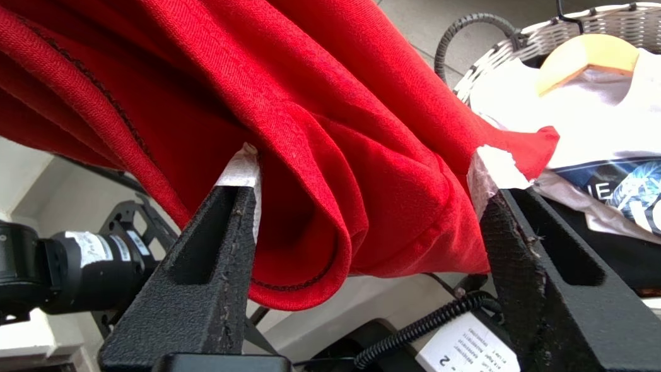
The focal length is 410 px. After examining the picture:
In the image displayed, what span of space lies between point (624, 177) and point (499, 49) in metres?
0.222

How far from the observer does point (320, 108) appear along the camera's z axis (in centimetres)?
12.9

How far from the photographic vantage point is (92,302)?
0.438 metres

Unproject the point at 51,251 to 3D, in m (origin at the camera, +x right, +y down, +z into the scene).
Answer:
(-0.280, 0.065, 0.413)

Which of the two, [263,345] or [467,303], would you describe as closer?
[263,345]

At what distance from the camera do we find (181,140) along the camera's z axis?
117 mm

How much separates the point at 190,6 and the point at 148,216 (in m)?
0.452

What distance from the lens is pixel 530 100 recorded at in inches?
19.44

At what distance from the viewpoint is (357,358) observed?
591mm

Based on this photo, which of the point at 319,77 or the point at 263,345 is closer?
the point at 319,77

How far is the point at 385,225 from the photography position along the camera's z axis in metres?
0.166

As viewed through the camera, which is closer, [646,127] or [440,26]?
[646,127]

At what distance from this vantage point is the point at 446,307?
54.3 cm

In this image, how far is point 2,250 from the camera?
36.9cm

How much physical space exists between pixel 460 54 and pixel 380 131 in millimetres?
866

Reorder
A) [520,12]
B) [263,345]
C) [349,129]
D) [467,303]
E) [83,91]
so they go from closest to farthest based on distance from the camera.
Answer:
1. [83,91]
2. [349,129]
3. [263,345]
4. [467,303]
5. [520,12]

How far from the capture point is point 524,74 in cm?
51.9

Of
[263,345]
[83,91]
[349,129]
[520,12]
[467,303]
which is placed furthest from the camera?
[520,12]

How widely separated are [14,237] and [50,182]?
1.200 m

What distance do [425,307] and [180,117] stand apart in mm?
513

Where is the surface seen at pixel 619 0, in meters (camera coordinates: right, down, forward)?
(0.533, -0.342, 0.733)

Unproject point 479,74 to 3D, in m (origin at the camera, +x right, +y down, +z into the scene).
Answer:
(0.200, -0.149, 0.543)

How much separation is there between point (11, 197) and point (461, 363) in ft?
4.723
